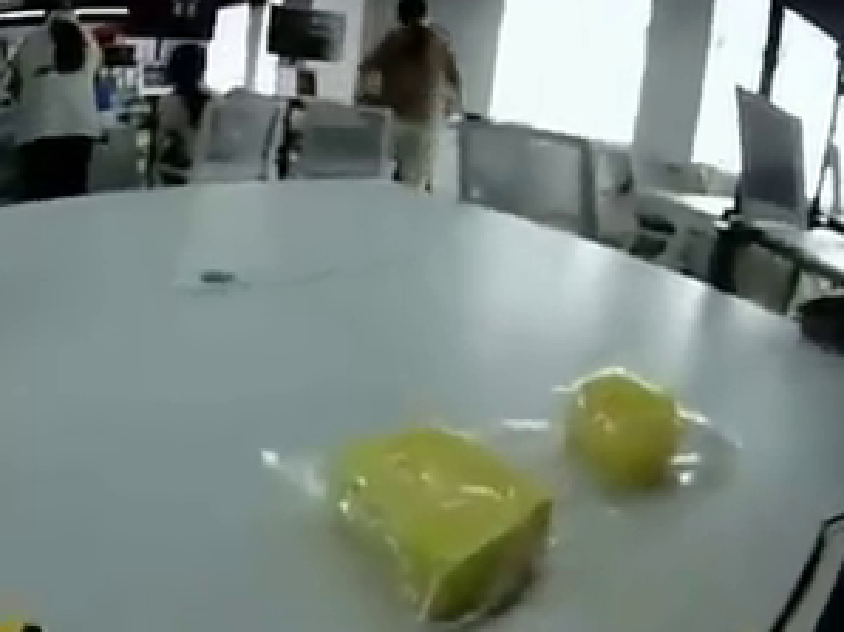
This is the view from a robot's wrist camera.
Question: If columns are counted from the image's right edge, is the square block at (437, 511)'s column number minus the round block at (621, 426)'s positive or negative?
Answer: Positive

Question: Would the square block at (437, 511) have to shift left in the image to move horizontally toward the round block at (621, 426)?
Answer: No

